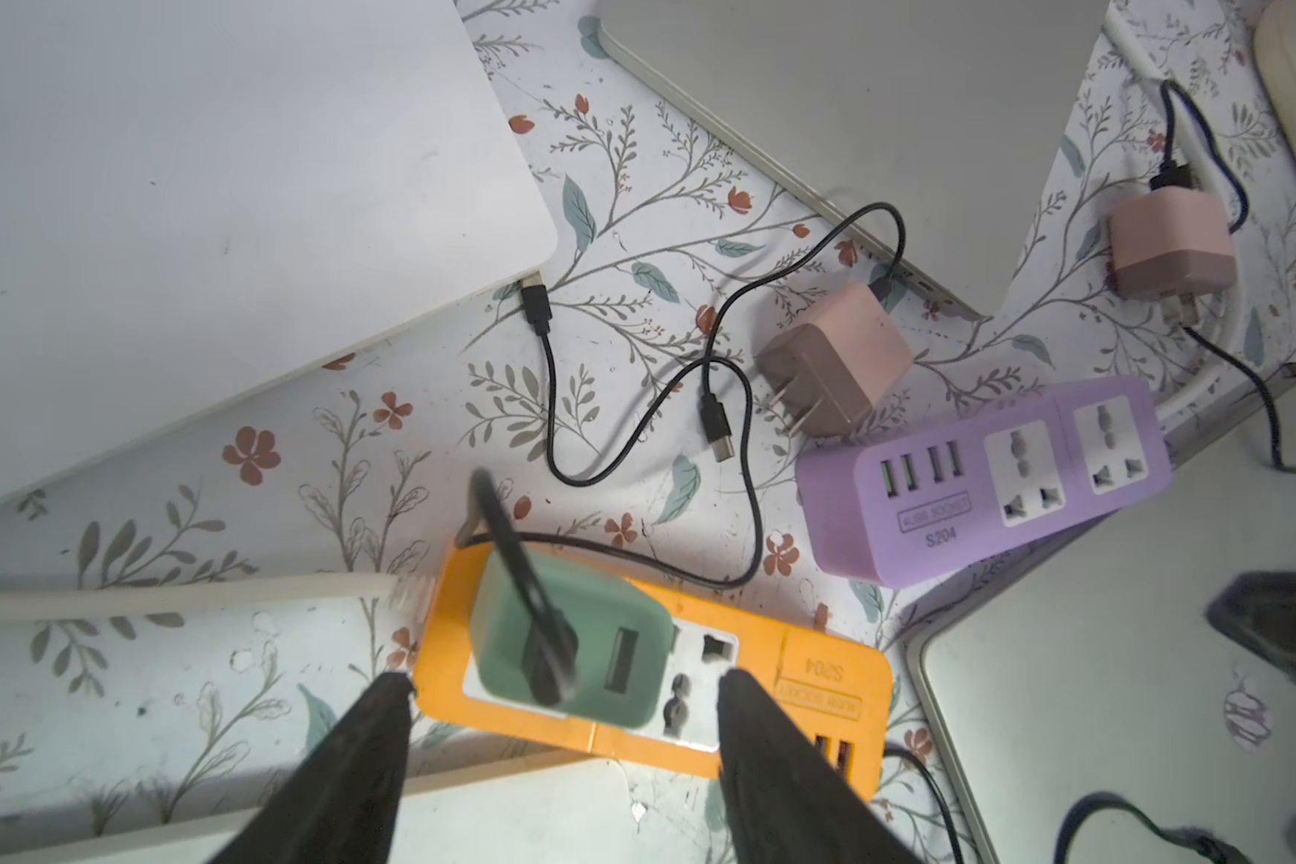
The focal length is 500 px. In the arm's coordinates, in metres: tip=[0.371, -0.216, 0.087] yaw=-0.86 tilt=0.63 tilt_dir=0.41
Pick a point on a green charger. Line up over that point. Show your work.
Green charger: at (640, 616)
Going straight down, the gripper lands at: (529, 606)
Gap right in the image ~ 0.016 m
Gap up in the image ~ 0.011 m (as if seen from straight overhead; perspective puts the point's pixel below the landing spot)
Image right, in the arm's axes = (cos(yaw), sin(yaw)) = (cos(-0.86), sin(-0.86)) = (0.652, -0.758)
Image up, in the arm's axes = (-sin(yaw), cos(yaw)) = (0.758, 0.652)
Move = gap right * image right + gap up * image up = 0.016 * (0.652, -0.758) + 0.011 * (0.758, 0.652) = (0.019, -0.005) m
Goal = tip + move = (0.371, -0.216) + (0.019, -0.005) = (0.390, -0.221) m
Length of the move = sqrt(0.019**2 + (-0.005)**2) = 0.01965 m
Lined up before moving (within 0.02 m)? 0.01965 < 0.02, so yes
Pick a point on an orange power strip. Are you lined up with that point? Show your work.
Orange power strip: at (807, 667)
Going straight down, the gripper lands at: (529, 606)
Gap right in the image ~ 0.089 m
Gap up in the image ~ -0.019 m
Image right, in the arm's axes = (cos(yaw), sin(yaw)) = (cos(-0.86), sin(-0.86)) = (0.652, -0.758)
Image up, in the arm's axes = (-sin(yaw), cos(yaw)) = (0.758, 0.652)
Move = gap right * image right + gap up * image up = 0.089 * (0.652, -0.758) + (-0.019) * (0.758, 0.652) = (0.044, -0.080) m
Goal = tip + move = (0.371, -0.216) + (0.044, -0.080) = (0.415, -0.296) m
Length of the move = sqrt(0.044**2 + (-0.080)**2) = 0.091 m
Lined up (within 0.02 m)? 0.091 >= 0.02, so no
